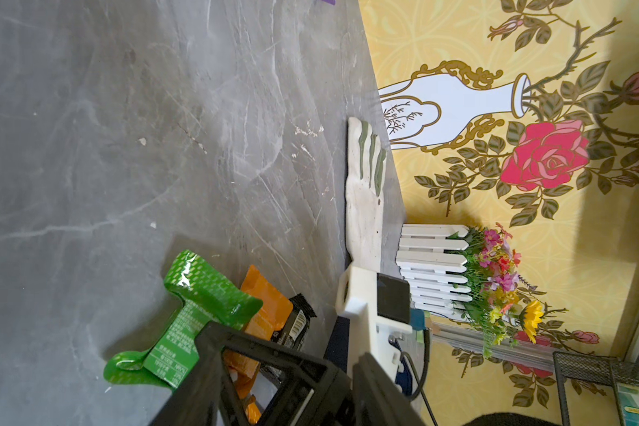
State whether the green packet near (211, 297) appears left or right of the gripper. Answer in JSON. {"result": "left"}
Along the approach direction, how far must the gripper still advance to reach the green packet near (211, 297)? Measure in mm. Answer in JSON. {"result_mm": 82}
